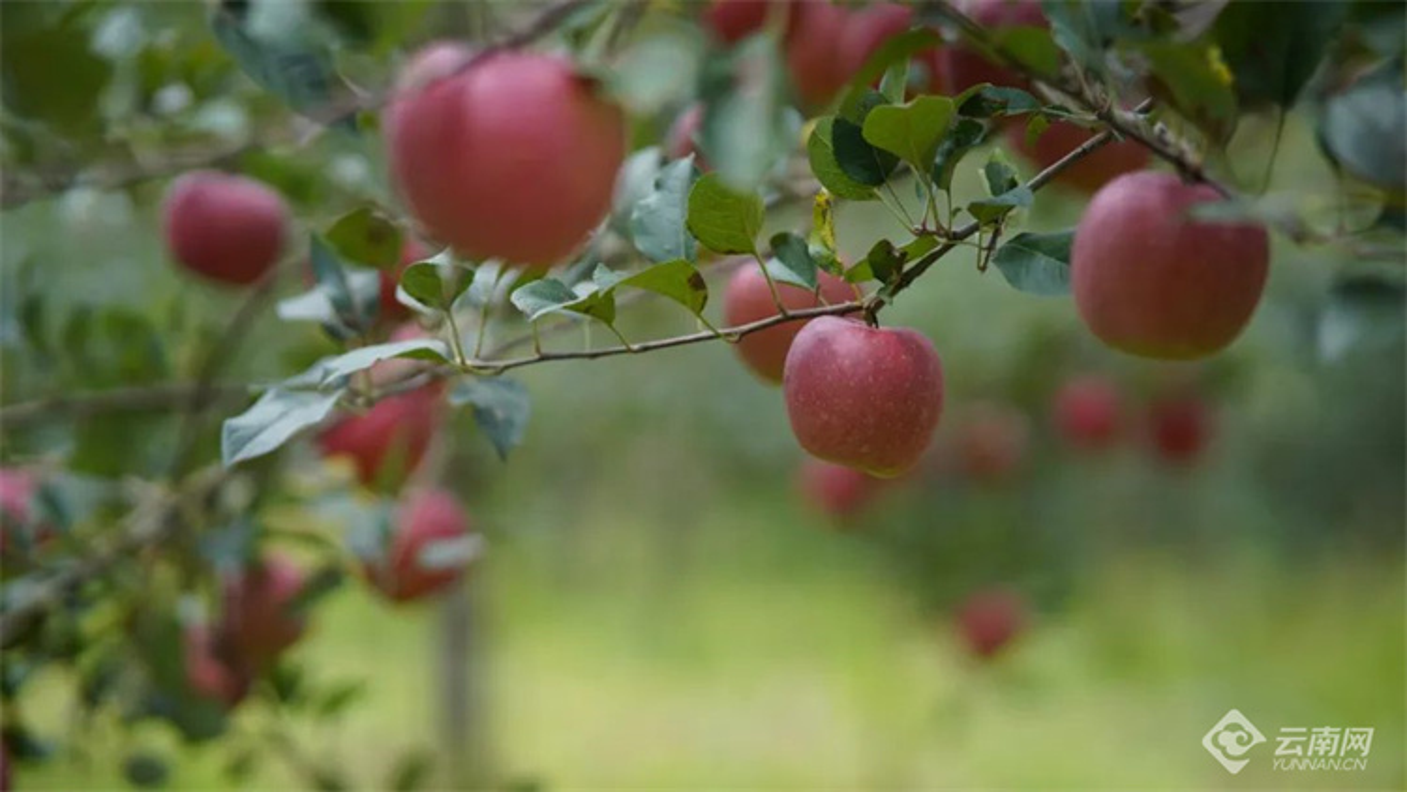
### The green leaf at <278, 64> and the ripe red apple at <503, 152>: which of them is farther from the lens?
[A] the green leaf [B] the ripe red apple
A

### The point at <177, 70> and the point at <856, 366>: which of them is farther from the lens?
[A] the point at <177, 70> [B] the point at <856, 366>
A

### The point at <14, 0> and the point at <167, 68>: which of them is farther from the lens?
[A] the point at <167, 68> [B] the point at <14, 0>
A

### Can you measure the ripe red apple at <503, 152> to the green leaf at <278, 64>?
[A] 0.275 metres [B] 0.446 metres [C] 0.104 metres [D] 0.169 metres
D

### Between the point at <14, 0> and the point at <856, 366>, what's the distance?
[A] 0.440 metres [B] 0.746 metres
A

